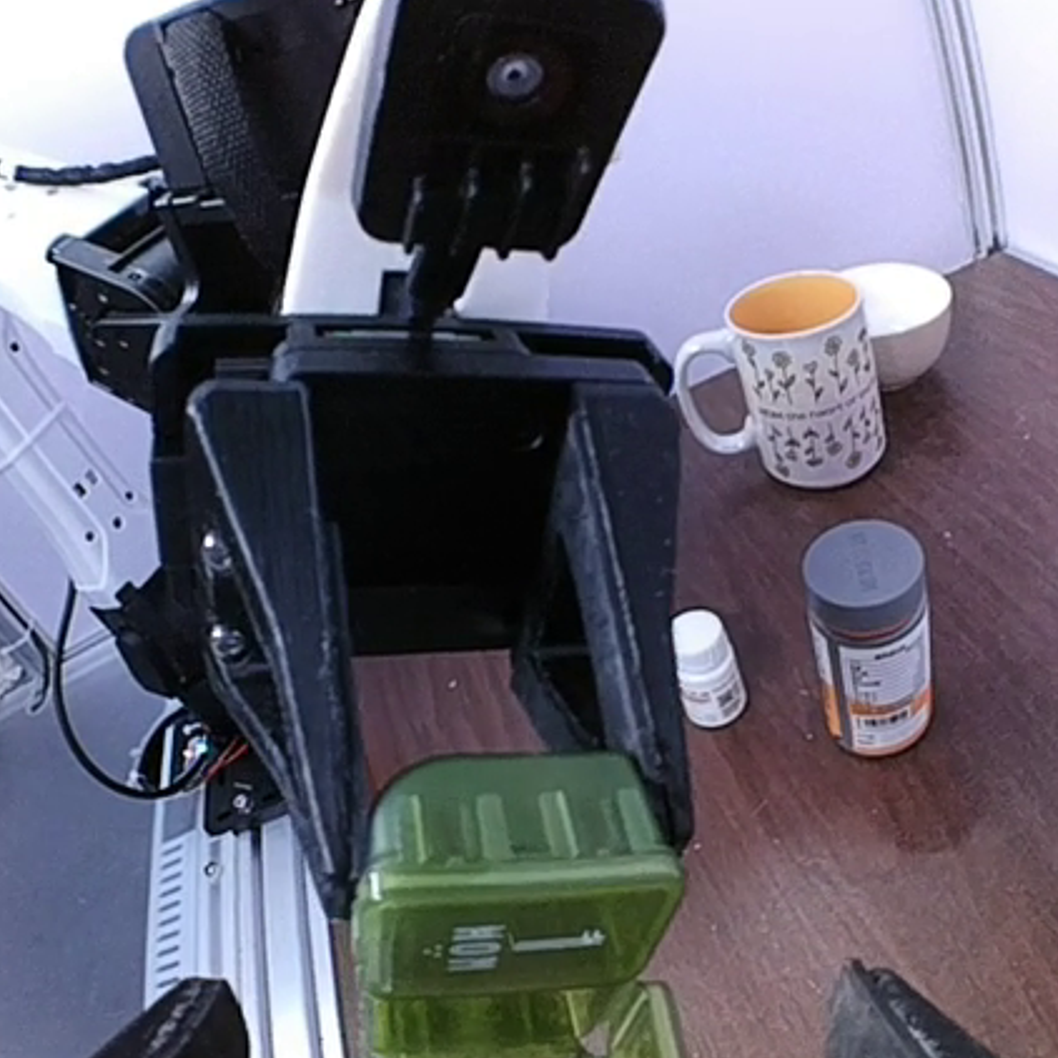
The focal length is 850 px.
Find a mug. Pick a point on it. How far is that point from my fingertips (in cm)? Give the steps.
Where the fingertips would meet: pixel (535, 1028), depth ≈ 9.2 cm
Mug: pixel (796, 339), depth ≈ 45.6 cm
Ahead = object depth − fingertip depth = 45.6 − 9.2 = 36.4 cm
Right of the fingertips ≈ 15.4 cm
Down from the fingertips ≈ -18.7 cm
Distance = √(ahead² + right² + down²) = √(36.4² + 15.4² + (-18.7)²) = 43.7 cm
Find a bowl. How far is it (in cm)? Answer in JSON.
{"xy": [906, 297], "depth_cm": 56.9}
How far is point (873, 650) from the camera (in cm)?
32.8
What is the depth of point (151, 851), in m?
0.51
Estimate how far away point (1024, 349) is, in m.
0.56
